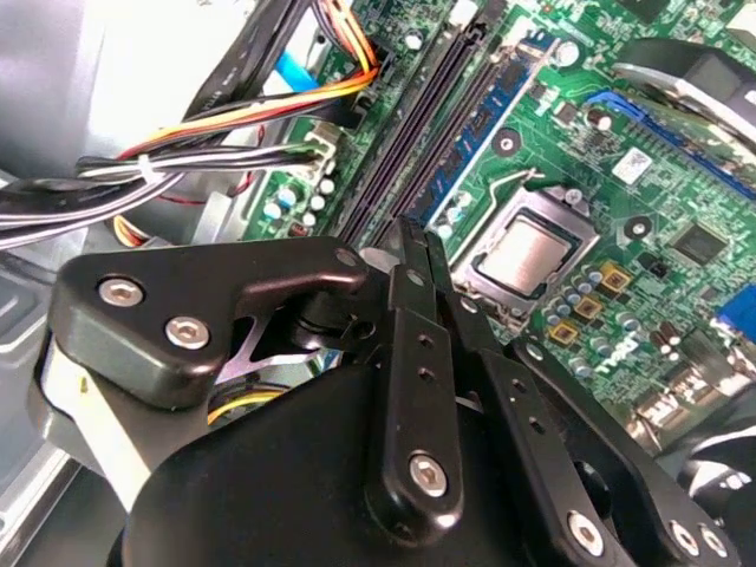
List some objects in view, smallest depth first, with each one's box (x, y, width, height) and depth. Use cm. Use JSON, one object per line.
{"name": "bundled power cable", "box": [0, 0, 378, 249], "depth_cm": 13.8}
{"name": "blue cable", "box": [275, 52, 44, 40], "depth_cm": 14.7}
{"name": "blue RAM stick", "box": [408, 32, 150, 194], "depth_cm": 16.3}
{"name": "bundled power cable", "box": [112, 215, 39, 33], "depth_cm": 19.7}
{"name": "green motherboard", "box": [246, 0, 510, 449], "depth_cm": 23.6}

